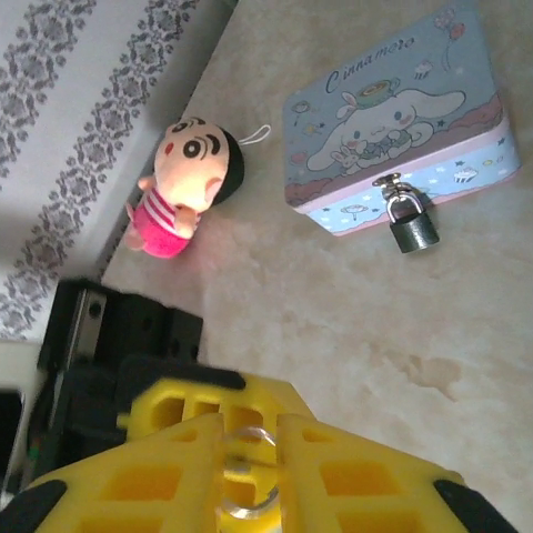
<question>Is the tin at pixel (x=392, y=123) to the right or left of the gripper in the image?</question>
<answer>Right</answer>
<question>Hey, the place where the tin at pixel (x=392, y=123) is: how would the padlock at pixel (x=411, y=230) have to move to get there, in the camera's left/right, up/down and forward/back?</question>
<answer>Left: 21 mm, up: 80 mm, back: 18 mm</answer>
